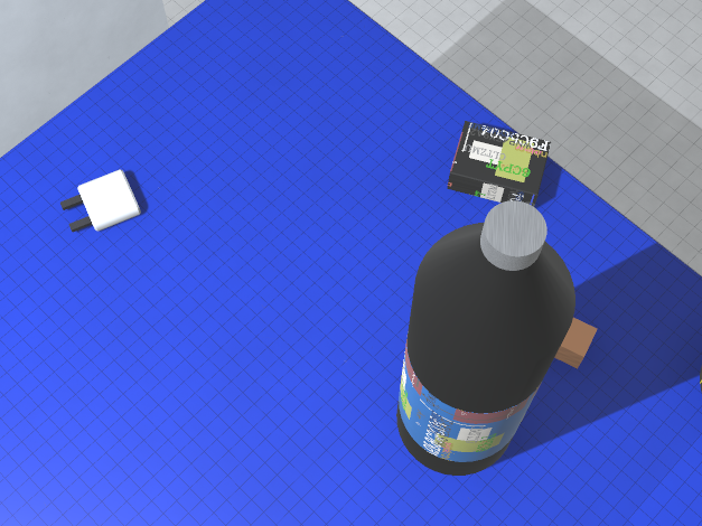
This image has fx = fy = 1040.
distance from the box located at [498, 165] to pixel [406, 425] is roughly 0.237 m
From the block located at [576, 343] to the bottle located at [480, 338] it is 0.259 m.
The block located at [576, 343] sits 0.776 m from the camera.
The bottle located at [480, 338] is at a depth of 0.538 m.
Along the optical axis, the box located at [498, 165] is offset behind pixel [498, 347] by 0.300 m.
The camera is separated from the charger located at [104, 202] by 0.839 m.
